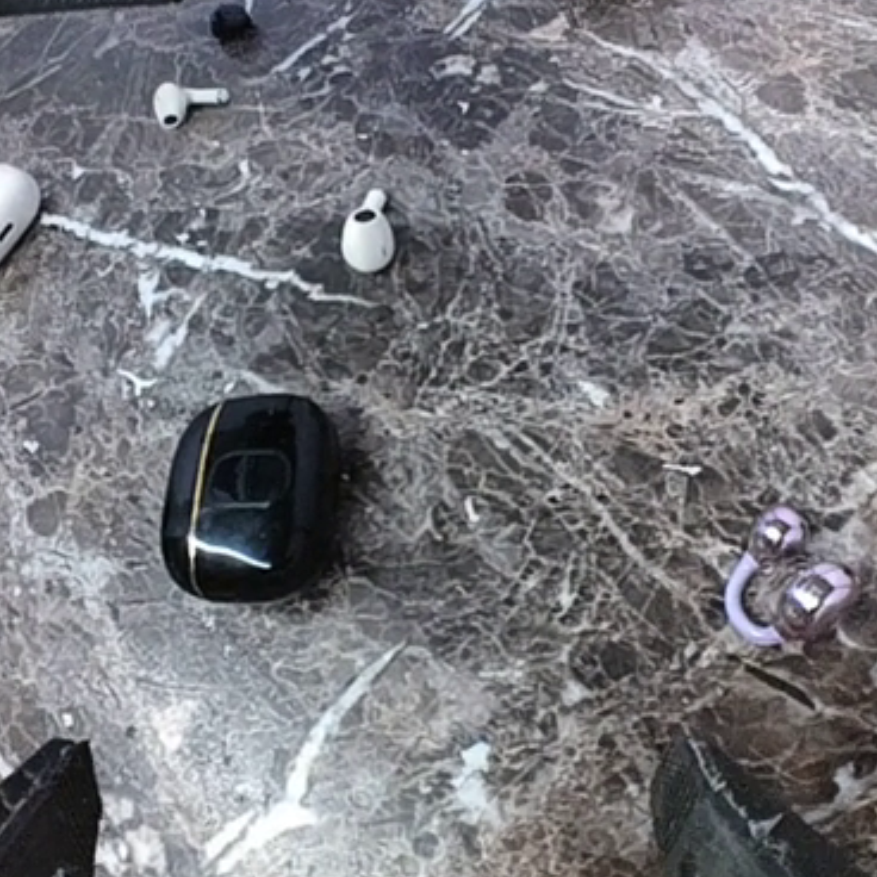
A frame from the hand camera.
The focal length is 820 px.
Q1. Is the glossy black case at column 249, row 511 on the gripper's right or left side? Return JSON.
A1. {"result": "left"}

Q2. Estimate how much forward motion is left before the fingertips come level with the glossy black case. I need it in m. Return JSON.
A2. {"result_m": 0.09}

